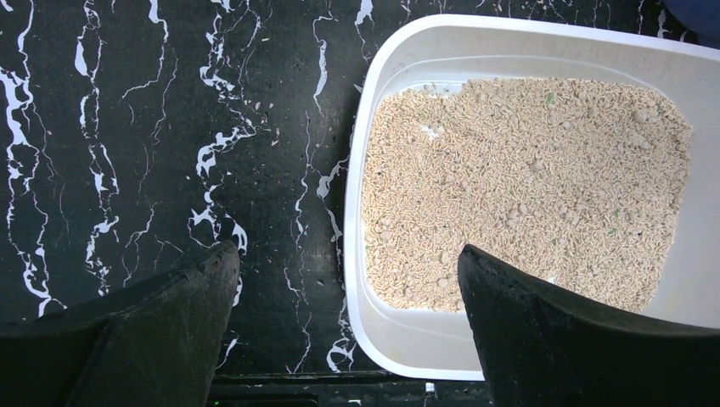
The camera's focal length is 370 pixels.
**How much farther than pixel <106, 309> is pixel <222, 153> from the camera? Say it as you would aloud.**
twenty-four centimetres

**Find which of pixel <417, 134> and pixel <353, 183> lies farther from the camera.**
pixel <417, 134>

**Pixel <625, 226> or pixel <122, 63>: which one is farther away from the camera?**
pixel <625, 226>

